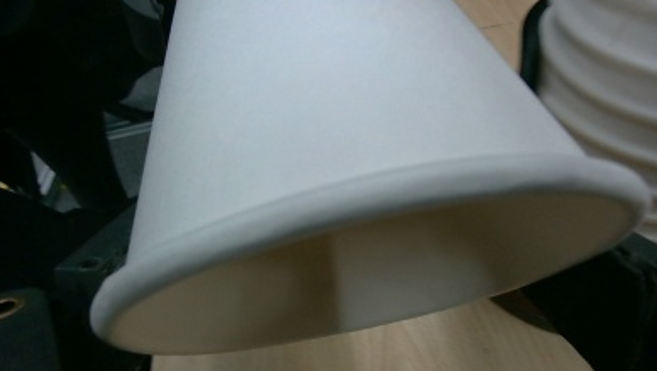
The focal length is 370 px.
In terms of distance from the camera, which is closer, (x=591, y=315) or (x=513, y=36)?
(x=591, y=315)

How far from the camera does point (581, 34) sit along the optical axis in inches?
4.09

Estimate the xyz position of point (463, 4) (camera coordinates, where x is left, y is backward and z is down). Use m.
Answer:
(-0.150, -0.409, -0.202)

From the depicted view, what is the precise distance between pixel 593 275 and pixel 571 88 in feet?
0.23

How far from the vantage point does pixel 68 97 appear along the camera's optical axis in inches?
14.36

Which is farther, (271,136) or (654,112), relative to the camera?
(654,112)

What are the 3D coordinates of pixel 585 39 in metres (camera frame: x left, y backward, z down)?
(-0.071, -0.103, -0.040)

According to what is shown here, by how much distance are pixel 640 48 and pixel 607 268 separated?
0.06 meters

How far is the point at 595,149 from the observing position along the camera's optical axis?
0.12m

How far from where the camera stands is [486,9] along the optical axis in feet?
1.29

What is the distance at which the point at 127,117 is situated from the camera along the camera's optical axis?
133.9 cm

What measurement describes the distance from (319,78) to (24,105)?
424 mm

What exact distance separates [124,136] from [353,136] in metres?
1.45

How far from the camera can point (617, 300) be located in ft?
0.21

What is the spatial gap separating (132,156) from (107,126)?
0.813 ft

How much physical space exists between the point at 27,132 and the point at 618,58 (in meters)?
0.48

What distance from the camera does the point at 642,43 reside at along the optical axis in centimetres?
9.1

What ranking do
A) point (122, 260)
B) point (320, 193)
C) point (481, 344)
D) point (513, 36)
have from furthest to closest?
point (513, 36) > point (481, 344) > point (122, 260) > point (320, 193)

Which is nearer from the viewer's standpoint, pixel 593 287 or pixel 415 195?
pixel 415 195

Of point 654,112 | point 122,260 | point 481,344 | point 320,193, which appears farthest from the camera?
point 481,344

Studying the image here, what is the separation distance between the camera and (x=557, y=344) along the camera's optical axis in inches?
7.13

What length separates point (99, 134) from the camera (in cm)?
42.6

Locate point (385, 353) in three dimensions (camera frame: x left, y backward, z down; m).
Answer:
(-0.028, -0.187, 0.084)
